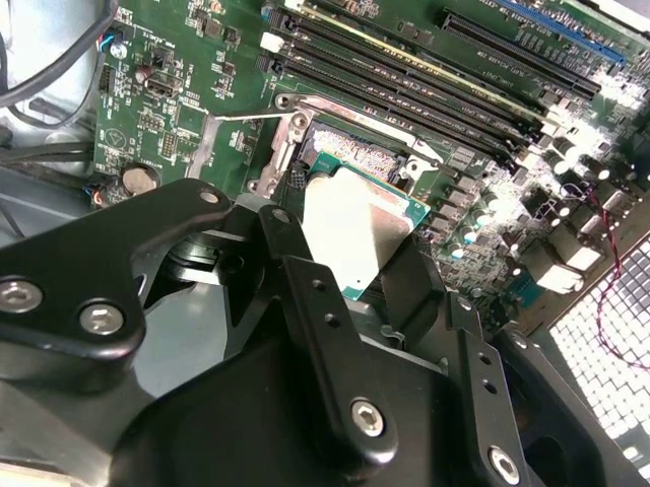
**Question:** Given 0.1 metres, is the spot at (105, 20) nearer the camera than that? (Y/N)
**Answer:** N

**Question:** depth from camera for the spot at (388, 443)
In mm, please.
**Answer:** About 63 millimetres from the camera.

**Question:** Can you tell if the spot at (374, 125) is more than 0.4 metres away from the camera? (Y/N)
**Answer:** N

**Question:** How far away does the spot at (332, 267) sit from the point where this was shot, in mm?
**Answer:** I'd say 153 millimetres.

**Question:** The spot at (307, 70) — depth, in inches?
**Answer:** About 8 inches from the camera.

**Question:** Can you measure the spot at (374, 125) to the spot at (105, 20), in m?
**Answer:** Close to 0.14 metres.

